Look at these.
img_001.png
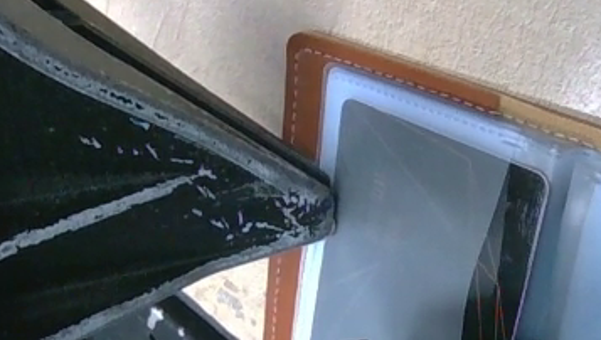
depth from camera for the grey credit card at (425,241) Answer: 148 mm, roughly.
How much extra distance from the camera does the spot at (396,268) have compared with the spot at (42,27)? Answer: Depth difference is 38 mm.
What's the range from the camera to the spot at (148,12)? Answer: Close to 221 mm.
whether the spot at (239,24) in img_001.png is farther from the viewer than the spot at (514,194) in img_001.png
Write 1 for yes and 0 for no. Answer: 1
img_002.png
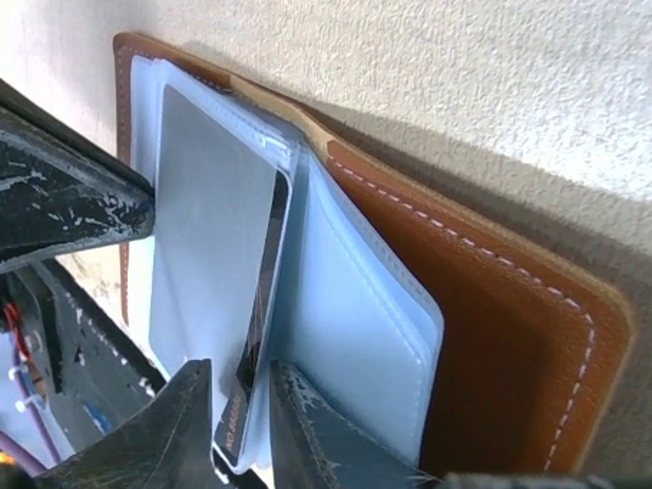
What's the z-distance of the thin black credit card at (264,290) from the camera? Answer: I'd say 133 mm.
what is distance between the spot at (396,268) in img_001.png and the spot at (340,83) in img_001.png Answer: Estimated: 42 mm.
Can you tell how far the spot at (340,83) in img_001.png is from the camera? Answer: Close to 162 mm.
